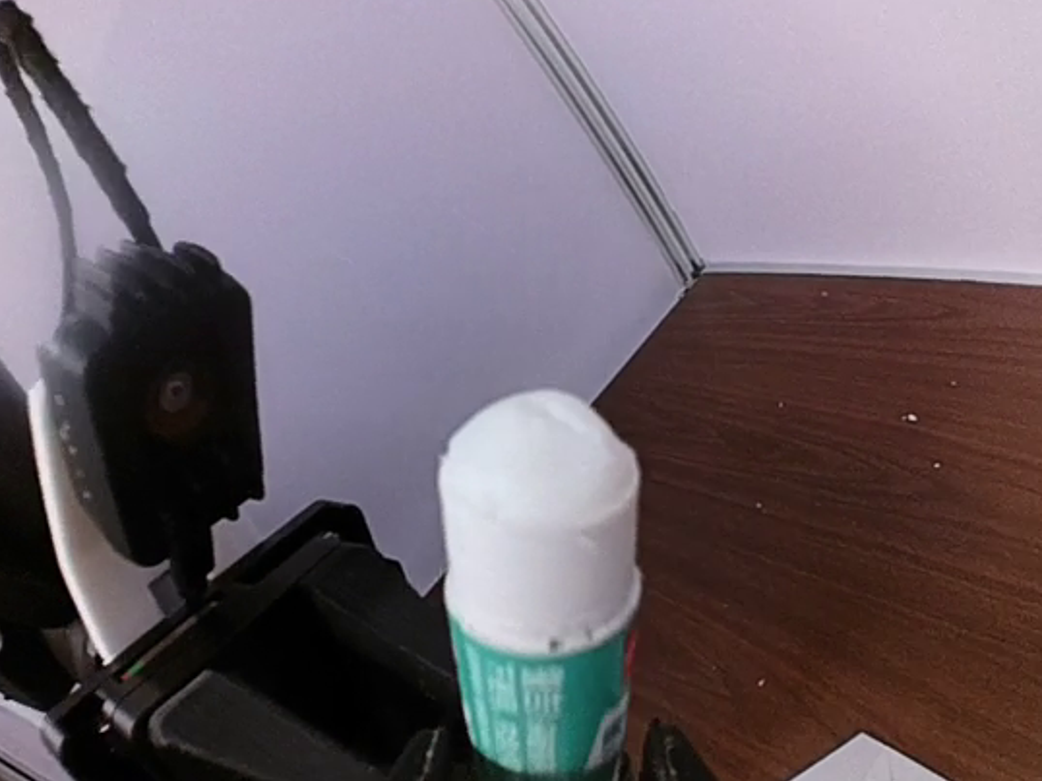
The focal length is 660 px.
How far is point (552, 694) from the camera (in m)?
0.073
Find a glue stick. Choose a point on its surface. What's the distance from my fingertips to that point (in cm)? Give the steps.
Where the fingertips would meet: at (546, 760), depth ≈ 9.2 cm
Glue stick: at (537, 481), depth ≈ 6.5 cm
Ahead = object depth - fingertip depth = 6.5 - 9.2 = -2.7 cm
Right of the fingertips ≈ -0.2 cm
Down from the fingertips ≈ -4.7 cm
Straight-line distance = sqrt(ahead^2 + right^2 + down^2) = sqrt((-2.7)^2 + (-0.2)^2 + (-4.7)^2) = 5.4 cm
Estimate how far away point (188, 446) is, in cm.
10.7
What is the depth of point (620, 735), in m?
0.084
